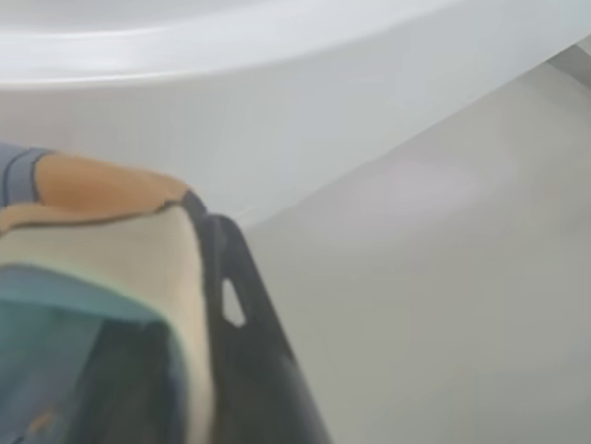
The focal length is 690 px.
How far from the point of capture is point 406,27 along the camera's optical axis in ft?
0.826

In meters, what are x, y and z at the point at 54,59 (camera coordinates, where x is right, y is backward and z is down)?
(-0.086, -0.235, -0.057)

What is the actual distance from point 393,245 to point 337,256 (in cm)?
12.5

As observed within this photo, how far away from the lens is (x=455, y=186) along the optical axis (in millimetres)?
1104

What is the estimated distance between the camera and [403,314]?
84.1 centimetres

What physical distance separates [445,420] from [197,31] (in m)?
0.668

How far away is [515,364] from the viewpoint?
0.994m

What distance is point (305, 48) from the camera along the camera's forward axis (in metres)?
0.251

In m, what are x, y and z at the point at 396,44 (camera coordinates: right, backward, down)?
(0.038, -0.261, -0.067)

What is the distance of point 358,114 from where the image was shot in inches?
11.98

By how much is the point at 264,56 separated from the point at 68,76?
7.2 cm

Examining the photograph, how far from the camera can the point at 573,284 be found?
1.260 metres

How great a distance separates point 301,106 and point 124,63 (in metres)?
0.079

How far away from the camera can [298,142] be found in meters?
0.315

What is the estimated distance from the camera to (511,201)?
4.048ft

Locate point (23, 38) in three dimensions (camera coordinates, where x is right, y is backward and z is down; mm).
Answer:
(-95, -229, -64)
